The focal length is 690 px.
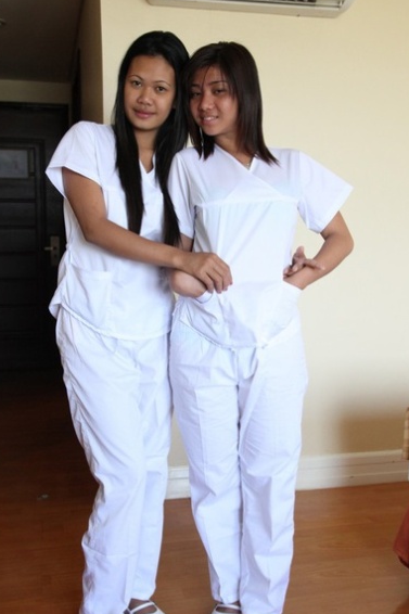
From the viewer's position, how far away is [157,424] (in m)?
1.73

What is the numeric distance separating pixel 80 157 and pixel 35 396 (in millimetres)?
3106

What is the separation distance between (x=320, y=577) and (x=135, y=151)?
53.2 inches

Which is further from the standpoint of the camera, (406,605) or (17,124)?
(17,124)

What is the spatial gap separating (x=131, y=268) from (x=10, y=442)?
7.02 ft

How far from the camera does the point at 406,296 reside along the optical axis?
2.82 m

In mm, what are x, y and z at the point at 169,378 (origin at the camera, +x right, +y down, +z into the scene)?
(-86, 175, 1693)

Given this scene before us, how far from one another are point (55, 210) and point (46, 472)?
2.77 m

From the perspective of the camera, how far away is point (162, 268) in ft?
5.51

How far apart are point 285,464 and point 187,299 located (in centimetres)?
46

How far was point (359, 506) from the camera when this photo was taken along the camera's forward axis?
2.60 m

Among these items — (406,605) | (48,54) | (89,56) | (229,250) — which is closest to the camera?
(229,250)

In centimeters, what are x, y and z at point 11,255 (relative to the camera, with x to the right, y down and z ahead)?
(-148, -40, 528)

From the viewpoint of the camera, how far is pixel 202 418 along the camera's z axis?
5.30ft

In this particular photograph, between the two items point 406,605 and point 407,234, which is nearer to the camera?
point 406,605

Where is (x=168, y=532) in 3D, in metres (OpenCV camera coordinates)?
(-0.12, 0.78, 2.38)

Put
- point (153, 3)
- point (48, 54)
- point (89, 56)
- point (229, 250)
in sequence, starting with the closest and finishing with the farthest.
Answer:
1. point (229, 250)
2. point (153, 3)
3. point (89, 56)
4. point (48, 54)

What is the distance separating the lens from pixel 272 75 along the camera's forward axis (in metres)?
2.60

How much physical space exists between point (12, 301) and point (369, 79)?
11.4 ft

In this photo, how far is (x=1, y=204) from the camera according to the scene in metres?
5.22

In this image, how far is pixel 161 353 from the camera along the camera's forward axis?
1682 mm

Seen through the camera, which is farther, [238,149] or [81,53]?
[81,53]

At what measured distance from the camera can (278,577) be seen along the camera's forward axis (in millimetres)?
1680
